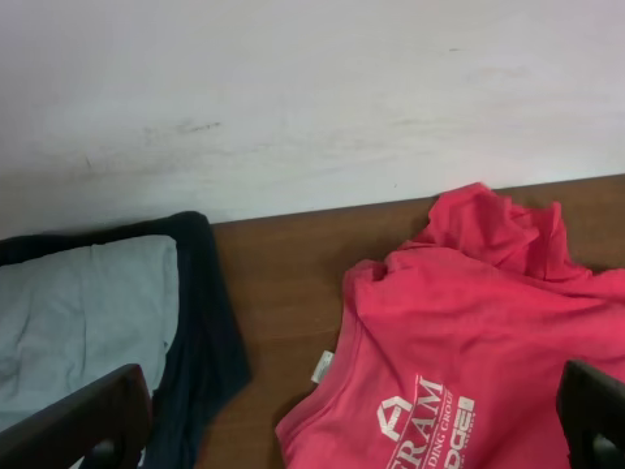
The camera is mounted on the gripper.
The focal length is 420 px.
The lateral move that lines the hand up with the light blue-grey fabric at (78, 312) is 24.9 centimetres to the left.
The lateral move that lines the hand up with the small white tag at (324, 362) is 3.3 centimetres to the left.
The lateral move that lines the hand up with the dark blue garment at (206, 375) is 15.0 centimetres to the left.
